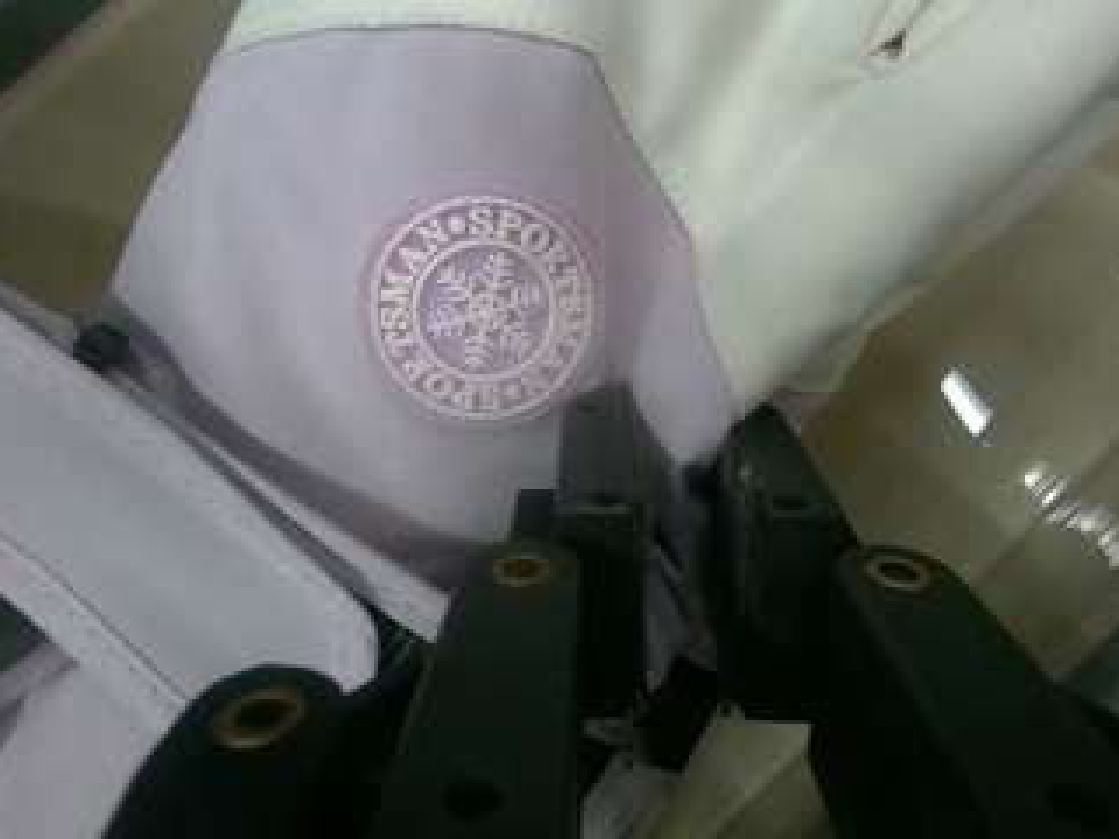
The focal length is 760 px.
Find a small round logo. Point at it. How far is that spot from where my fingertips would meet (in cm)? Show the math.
Where the fingertips would meet: pixel (649, 463), depth ≈ 11.2 cm
Small round logo: pixel (480, 291), depth ≈ 8.8 cm
Forward = object depth - fingertip depth = 8.8 - 11.2 = -2.4 cm
Right of the fingertips ≈ -2.1 cm
Down from the fingertips ≈ -2.1 cm
Straight-line distance = sqrt(forward^2 + right^2 + down^2) = sqrt((-2.4)^2 + (-2.1)^2 + (-2.1)^2) = 3.8 cm
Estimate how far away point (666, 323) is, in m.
0.092
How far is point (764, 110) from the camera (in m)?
0.091
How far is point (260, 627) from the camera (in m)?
0.075
